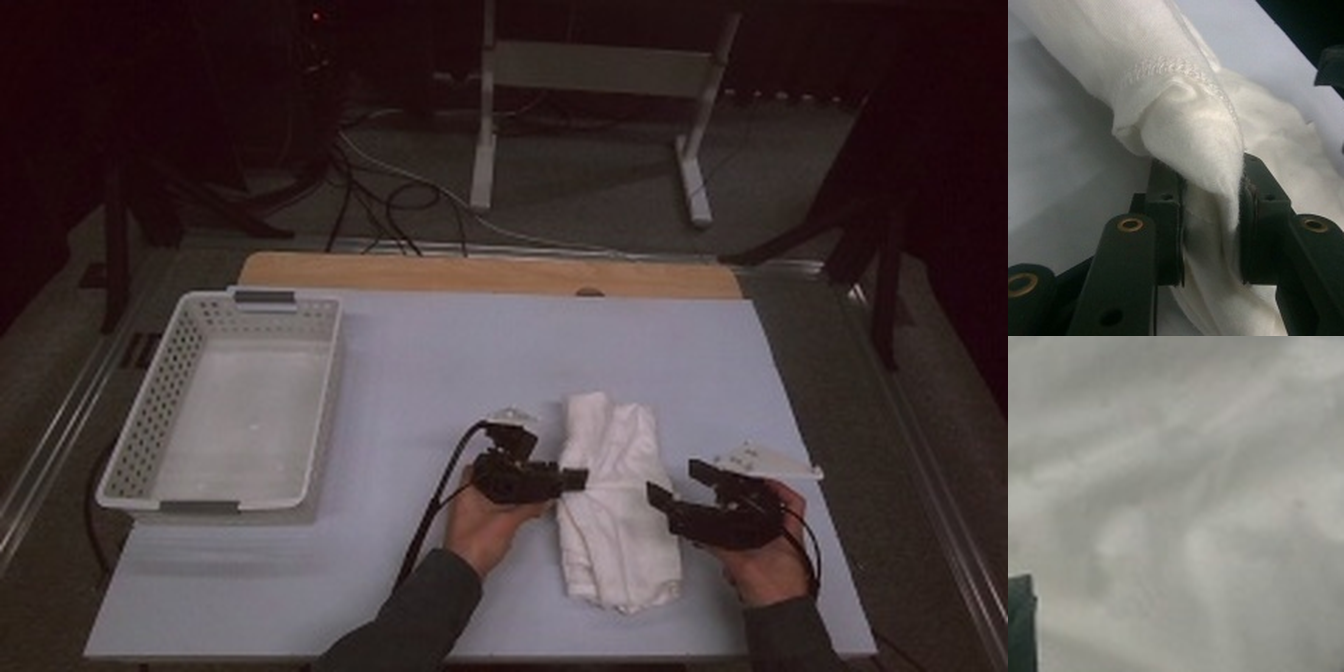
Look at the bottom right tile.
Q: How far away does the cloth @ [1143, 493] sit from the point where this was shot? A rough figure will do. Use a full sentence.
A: The camera depth at the cloth @ [1143, 493] is 16 cm.
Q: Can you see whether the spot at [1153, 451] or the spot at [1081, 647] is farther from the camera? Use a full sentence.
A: Of the spot at [1153, 451] and the spot at [1081, 647], the camera is farther from the spot at [1153, 451].
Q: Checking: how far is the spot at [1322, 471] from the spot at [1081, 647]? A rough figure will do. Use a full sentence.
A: distance from the spot at [1322, 471] to the spot at [1081, 647] is roughly 7 cm
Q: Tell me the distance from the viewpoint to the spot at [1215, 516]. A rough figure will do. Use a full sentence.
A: The estimated depth of the spot at [1215, 516] from the camera is 16 cm.
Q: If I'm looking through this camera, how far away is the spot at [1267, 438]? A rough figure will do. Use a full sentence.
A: The spot at [1267, 438] is at a depth of 17 cm.
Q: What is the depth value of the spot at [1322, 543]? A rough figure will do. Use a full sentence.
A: The picture puts the spot at [1322, 543] at a depth of 15 cm.
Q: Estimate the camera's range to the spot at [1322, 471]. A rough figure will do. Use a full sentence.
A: From the lens, the spot at [1322, 471] is about 16 cm away.
